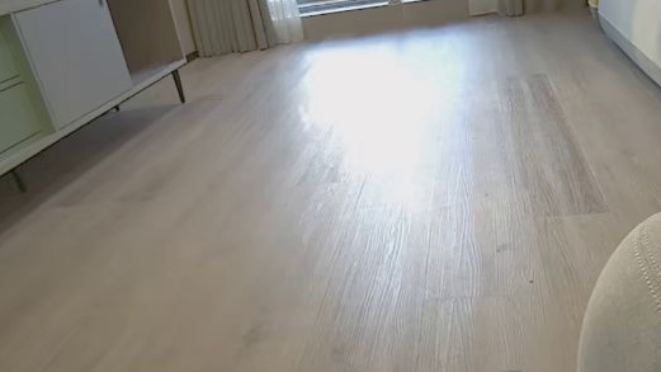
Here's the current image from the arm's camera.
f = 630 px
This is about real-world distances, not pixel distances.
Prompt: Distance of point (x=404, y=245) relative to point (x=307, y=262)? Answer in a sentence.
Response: The distance is about 0.19 meters.

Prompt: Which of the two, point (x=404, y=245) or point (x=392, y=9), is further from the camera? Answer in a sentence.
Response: The farther one is point (x=392, y=9).

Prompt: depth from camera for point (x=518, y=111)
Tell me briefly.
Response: Roughly 1.89 meters from the viewpoint.

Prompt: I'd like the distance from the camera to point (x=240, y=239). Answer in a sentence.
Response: The camera is 1.40 meters from point (x=240, y=239).

